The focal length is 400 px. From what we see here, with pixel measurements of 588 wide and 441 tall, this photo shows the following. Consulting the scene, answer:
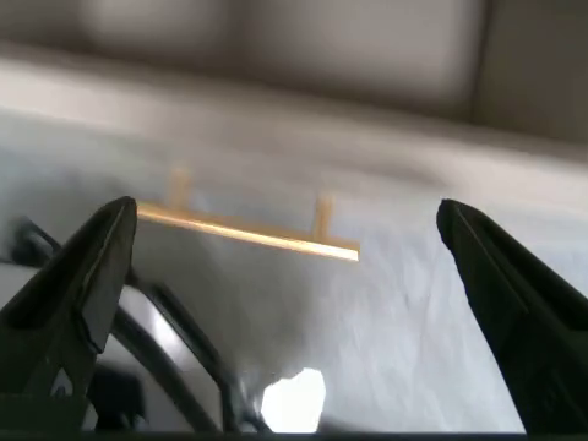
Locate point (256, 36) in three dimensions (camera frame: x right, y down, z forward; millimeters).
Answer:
(-31, -152, 327)

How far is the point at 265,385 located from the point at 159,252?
278mm

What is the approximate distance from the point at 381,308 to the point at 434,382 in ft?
0.56

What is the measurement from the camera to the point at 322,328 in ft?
2.14

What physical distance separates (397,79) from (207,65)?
6.18 inches

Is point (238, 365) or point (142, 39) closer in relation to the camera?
point (142, 39)

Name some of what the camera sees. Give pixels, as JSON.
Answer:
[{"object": "gold bar handle", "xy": [250, 230]}]

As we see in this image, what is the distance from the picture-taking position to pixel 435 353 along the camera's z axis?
707mm

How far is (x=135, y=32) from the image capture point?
0.31 m

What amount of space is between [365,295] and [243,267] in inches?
8.04

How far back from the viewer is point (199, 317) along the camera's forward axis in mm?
653

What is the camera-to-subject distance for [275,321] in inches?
26.02

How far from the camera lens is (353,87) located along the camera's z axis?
335mm

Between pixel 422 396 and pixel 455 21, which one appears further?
pixel 422 396

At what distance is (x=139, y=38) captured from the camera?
314mm

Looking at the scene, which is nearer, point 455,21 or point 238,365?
point 455,21

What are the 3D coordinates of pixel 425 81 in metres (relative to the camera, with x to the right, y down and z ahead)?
(0.108, -0.115, 0.339)

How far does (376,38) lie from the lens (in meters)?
0.34
